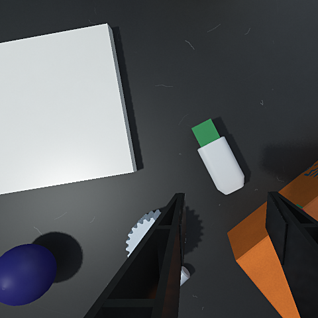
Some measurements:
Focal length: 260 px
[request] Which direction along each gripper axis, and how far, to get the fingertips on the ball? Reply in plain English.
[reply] Roughly 12.3 centimetres to the left, 7.1 centimetres down and 4.1 centimetres forward.
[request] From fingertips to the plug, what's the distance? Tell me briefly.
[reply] Estimated at 8.1 centimetres.
